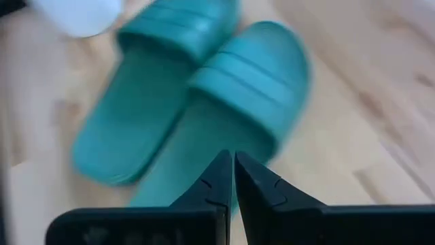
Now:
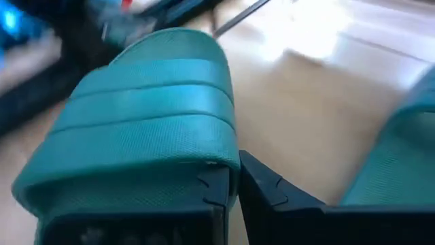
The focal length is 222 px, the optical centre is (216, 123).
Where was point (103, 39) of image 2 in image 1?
out of view
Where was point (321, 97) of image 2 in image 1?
out of view
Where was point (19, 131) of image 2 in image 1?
out of view
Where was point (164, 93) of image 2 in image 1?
out of view
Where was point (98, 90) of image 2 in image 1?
out of view
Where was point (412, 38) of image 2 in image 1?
out of view
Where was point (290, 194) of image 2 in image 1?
on the gripper
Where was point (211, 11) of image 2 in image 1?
out of view
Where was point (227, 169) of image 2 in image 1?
on the gripper
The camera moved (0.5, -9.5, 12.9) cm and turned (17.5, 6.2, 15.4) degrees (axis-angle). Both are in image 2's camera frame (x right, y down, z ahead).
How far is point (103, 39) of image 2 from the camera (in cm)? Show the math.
Same point in image 1: out of view, so can't triangulate
Estimated depth ≈ 25.9 cm
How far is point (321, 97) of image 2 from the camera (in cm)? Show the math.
Same point in image 1: out of view, so can't triangulate
Estimated depth ≈ 22.1 cm
